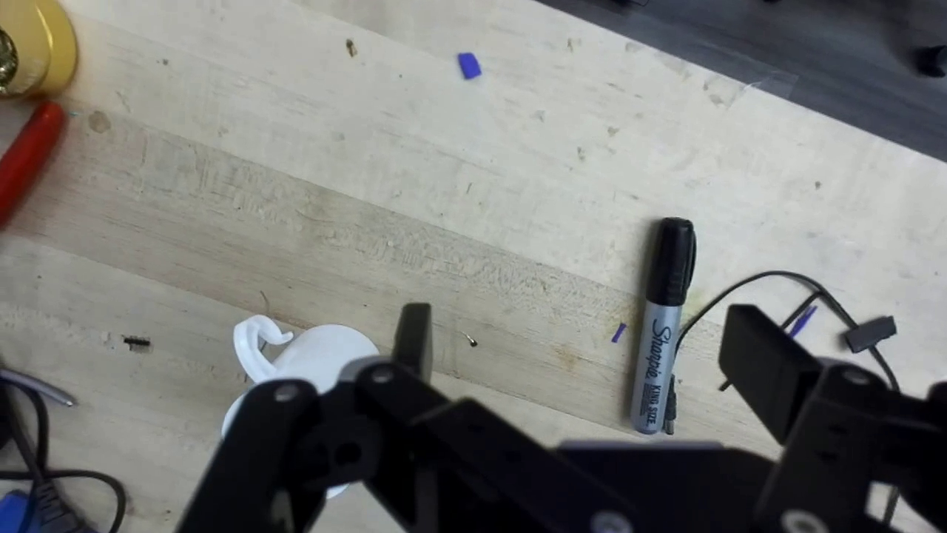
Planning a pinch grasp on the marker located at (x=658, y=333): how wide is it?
0.8 inches

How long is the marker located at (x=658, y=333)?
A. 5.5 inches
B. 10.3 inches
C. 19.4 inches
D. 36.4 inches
A.

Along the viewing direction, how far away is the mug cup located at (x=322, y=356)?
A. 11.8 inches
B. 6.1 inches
A.

